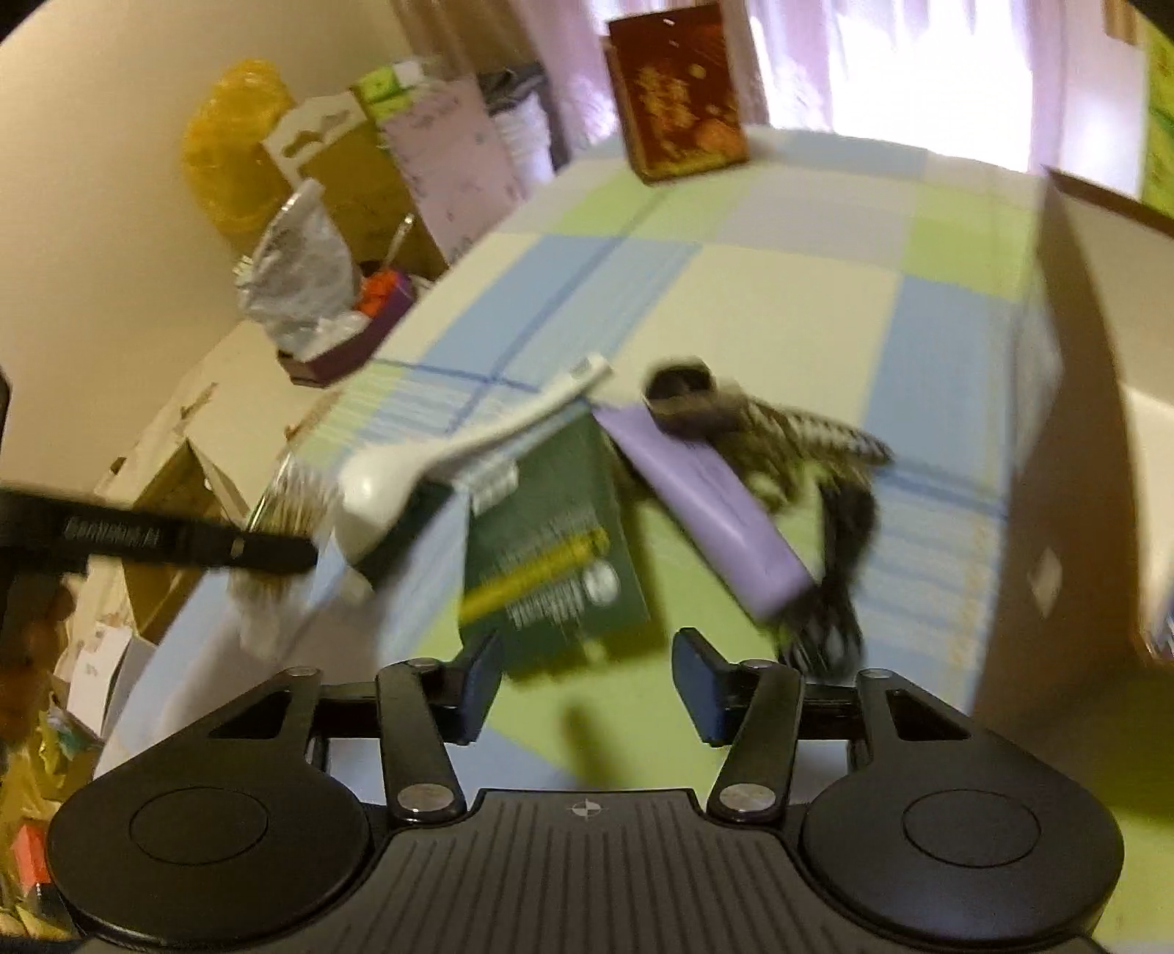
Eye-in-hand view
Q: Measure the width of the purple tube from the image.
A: Around 29 mm
